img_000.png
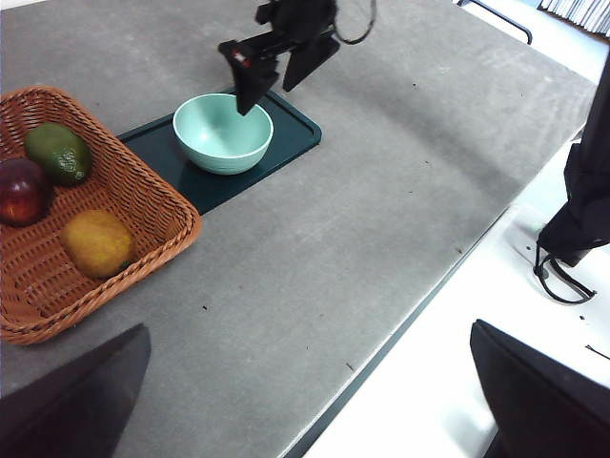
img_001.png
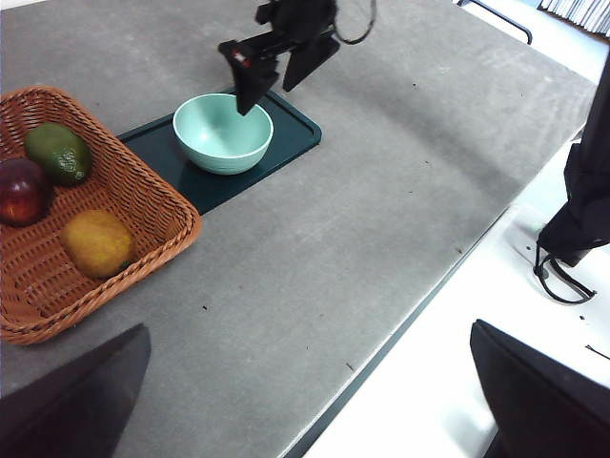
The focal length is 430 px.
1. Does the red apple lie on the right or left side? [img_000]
left
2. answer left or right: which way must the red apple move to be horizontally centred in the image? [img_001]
right
